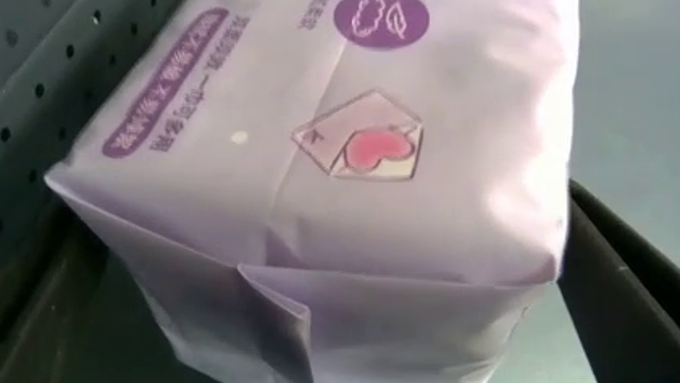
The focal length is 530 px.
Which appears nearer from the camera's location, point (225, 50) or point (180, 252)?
point (180, 252)

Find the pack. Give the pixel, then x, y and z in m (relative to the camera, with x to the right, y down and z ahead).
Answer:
(369, 186), at (0.004, -0.001, 0.085)

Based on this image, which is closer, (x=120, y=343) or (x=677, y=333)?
(x=677, y=333)

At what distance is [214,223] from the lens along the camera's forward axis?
0.082 meters

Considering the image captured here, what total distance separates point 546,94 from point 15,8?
0.179 metres

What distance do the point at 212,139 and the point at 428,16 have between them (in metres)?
0.054

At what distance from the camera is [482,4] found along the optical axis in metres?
0.118

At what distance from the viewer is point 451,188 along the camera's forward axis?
85mm

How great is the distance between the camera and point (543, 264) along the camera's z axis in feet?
0.261

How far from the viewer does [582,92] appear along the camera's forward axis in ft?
0.805

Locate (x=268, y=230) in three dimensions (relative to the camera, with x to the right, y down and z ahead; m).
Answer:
(-0.011, 0.006, 0.081)

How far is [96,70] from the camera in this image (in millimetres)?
226

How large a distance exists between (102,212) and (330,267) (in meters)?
0.039

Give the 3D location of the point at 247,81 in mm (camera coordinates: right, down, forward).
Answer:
(-18, -21, 101)

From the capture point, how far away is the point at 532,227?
8.2 centimetres

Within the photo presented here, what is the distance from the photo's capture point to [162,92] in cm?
10.0

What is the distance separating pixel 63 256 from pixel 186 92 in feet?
0.122
